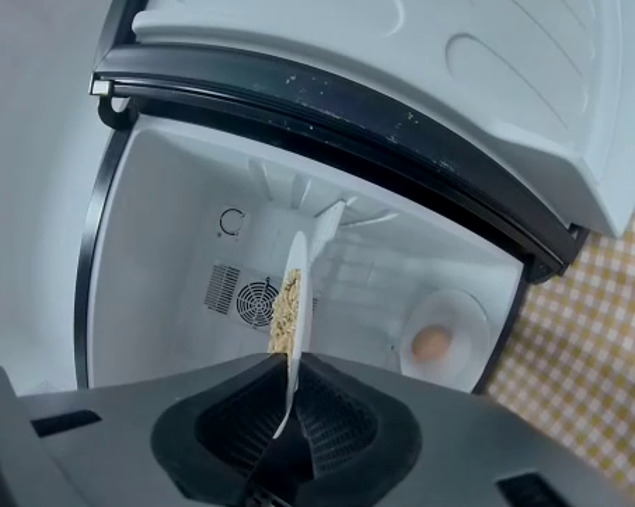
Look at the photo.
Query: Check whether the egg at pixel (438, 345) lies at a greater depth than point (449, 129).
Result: yes
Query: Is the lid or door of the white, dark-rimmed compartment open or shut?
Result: Open
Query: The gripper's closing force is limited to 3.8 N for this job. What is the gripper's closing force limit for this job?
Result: 3.8 N
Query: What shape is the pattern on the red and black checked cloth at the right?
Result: Checks, but the cloth is yellow and white
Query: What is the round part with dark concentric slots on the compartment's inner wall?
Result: It looks like a round vent or fan grille.
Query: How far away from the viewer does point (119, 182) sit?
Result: ~13.1 centimeters
